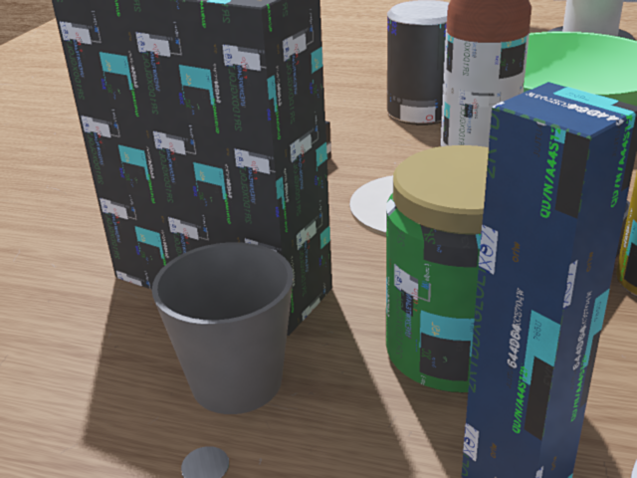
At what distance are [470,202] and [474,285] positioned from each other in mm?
45

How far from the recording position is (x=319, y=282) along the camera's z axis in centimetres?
51.2

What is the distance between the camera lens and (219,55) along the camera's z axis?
1.331ft

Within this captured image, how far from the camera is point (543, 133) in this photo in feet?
0.871

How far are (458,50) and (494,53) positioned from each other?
3.0cm

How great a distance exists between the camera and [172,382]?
45.8cm

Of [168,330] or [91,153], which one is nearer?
[168,330]

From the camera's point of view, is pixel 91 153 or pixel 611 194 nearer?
pixel 611 194

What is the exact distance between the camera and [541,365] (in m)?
0.310

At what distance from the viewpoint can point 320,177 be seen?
1.566 feet

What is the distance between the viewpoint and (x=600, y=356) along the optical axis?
46.1 cm

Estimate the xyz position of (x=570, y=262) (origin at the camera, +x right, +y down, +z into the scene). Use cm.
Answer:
(9.4, 0.9, 27.8)

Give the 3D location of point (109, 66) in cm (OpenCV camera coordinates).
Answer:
(-12.6, -10.5, 45.2)

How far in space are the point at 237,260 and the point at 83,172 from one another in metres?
0.325

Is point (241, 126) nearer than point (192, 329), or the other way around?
point (192, 329)

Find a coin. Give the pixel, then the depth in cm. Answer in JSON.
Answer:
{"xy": [205, 463], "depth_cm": 40.0}

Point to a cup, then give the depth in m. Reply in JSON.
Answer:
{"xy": [229, 348], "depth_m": 0.395}

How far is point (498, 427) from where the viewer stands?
0.348 m

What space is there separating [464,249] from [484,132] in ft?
0.963
